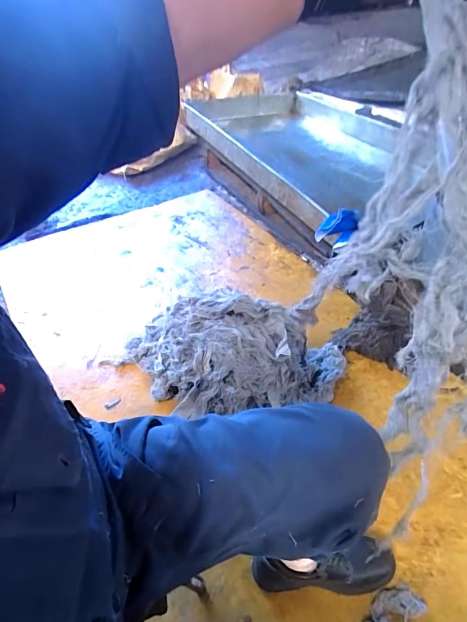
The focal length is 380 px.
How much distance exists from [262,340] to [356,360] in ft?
1.280

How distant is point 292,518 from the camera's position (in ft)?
1.224

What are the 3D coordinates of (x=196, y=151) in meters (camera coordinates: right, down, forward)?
(-0.202, -0.823, 2.175)

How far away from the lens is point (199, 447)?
39.3cm

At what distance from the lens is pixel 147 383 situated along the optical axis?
41.09 inches

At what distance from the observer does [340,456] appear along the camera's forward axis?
36.7 centimetres

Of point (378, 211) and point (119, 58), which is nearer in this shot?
point (119, 58)

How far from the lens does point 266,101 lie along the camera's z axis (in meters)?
2.323

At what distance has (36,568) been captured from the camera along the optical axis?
0.213 m

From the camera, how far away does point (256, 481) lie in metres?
0.369

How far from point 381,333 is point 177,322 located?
0.584m

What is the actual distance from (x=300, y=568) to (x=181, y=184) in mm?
1842

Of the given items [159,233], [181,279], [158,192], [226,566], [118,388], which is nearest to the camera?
[226,566]

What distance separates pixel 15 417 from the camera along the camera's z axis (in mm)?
193

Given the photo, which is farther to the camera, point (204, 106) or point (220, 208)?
point (204, 106)

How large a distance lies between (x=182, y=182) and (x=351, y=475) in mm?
1908

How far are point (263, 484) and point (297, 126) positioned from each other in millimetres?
2156

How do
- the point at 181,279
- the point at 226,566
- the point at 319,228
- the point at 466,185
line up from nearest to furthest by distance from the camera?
the point at 466,185
the point at 226,566
the point at 319,228
the point at 181,279

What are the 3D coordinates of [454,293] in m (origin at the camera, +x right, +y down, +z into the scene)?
(0.226, -0.014, 0.392)

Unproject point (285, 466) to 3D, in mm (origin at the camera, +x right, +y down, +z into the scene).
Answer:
(53, 163, 369)

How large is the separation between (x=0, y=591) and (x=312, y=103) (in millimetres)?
2517

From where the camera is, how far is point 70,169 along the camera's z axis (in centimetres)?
28.7

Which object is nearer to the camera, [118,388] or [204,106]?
[118,388]
